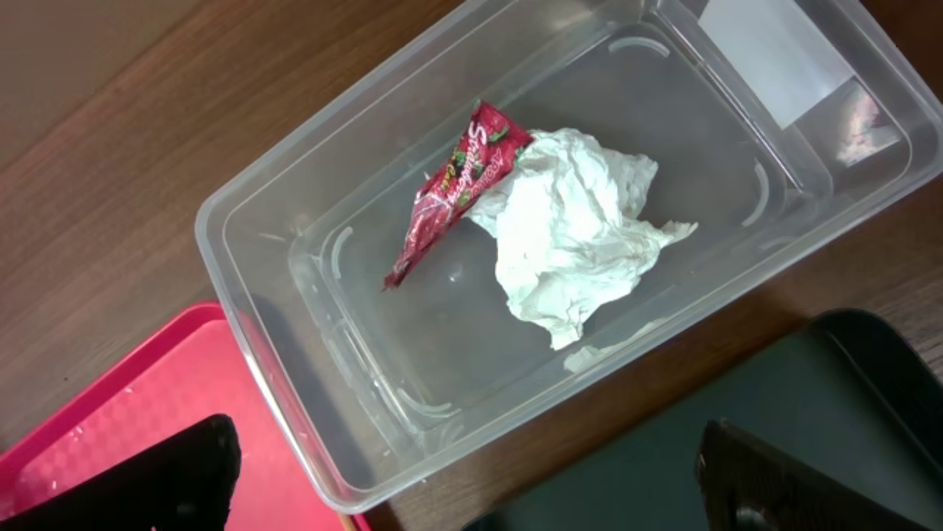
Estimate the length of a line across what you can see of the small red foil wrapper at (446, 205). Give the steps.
Real size: about 13.3 cm
Opposite edges: (390, 286), (507, 118)
Size in the image = sqrt((507 - 390)^2 + (286 - 118)^2) = 205 px
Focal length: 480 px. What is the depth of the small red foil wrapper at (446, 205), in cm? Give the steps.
Distance from the camera = focal length * real size / size in the image = 480 * 13.3 / 205 = 31.1 cm
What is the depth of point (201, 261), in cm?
38.1
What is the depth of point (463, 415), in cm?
31.6
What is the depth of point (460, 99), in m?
0.32
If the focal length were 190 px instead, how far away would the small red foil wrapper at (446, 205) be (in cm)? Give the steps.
Distance from the camera = focal length * real size / size in the image = 190 * 13.3 / 205 = 12.3 cm
